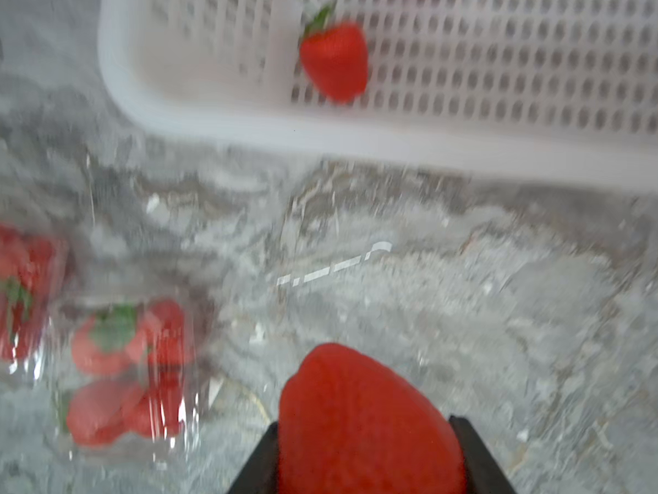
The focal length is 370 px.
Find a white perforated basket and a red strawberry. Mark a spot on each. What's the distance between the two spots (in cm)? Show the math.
White perforated basket: pixel (654, 48), depth: about 22.9 cm
Red strawberry: pixel (372, 473), depth: about 6.6 cm
Gap in the image plane: about 22.8 cm
Depth gap = 22.9 - 6.6 = 16.3 cm
Straight-line distance = sqrt(gap in the image plane^2 + depth gap^2) = sqrt(22.8^2 + 16.3^2) = 28.0 cm
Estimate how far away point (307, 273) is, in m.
0.255
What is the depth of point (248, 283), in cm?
26.1
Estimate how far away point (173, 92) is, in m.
0.165
